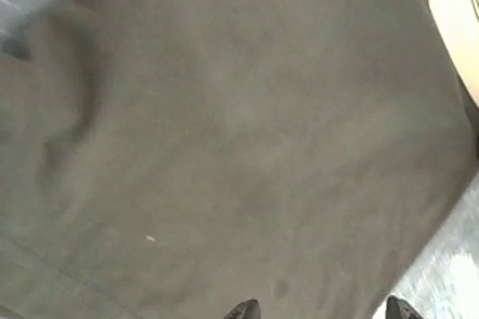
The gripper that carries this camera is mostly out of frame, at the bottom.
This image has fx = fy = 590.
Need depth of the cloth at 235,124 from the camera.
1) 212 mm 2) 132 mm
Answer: 1)
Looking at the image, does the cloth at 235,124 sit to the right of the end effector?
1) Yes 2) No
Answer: 2)
